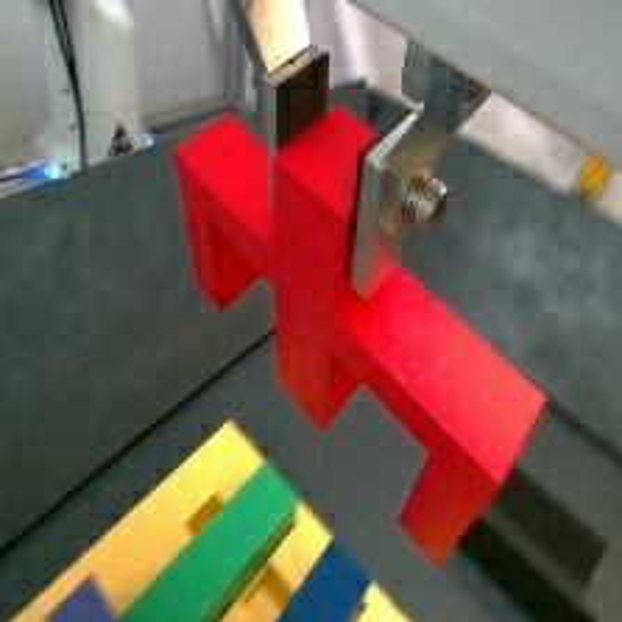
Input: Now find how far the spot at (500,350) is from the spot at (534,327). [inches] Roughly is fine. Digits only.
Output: 2
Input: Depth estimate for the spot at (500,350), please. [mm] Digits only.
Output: 607
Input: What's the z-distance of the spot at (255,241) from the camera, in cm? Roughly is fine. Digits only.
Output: 17
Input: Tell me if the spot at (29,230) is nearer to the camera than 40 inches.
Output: Yes.
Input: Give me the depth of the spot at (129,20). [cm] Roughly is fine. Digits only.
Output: 53
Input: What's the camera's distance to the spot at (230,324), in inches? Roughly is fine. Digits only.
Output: 21
